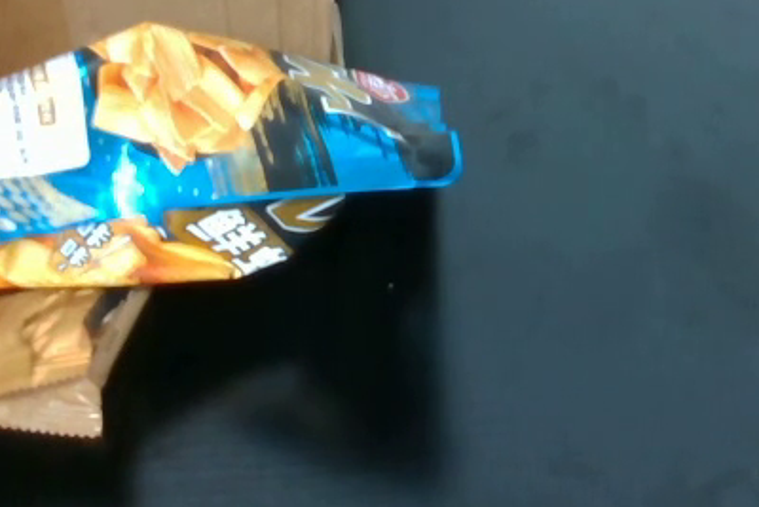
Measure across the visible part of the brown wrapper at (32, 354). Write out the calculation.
Physical span ~ 4.6 cm
Edge pixels: (30, 430), (35, 291)
Span in the image = sqrt((35 - 30)**2 + (430 - 291)**2) = 139 px
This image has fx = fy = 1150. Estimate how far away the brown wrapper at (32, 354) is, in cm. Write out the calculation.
Depth = focal length * physical span / span in the image = 1150 * 4.6 / 139 = 38.1 cm
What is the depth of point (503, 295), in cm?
41.6
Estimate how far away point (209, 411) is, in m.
0.371
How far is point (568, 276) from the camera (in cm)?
42.5
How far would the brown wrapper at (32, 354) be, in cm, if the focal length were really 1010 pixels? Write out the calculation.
Depth = focal length * physical span / span in the image = 1010 * 4.6 / 139 = 33.4 cm
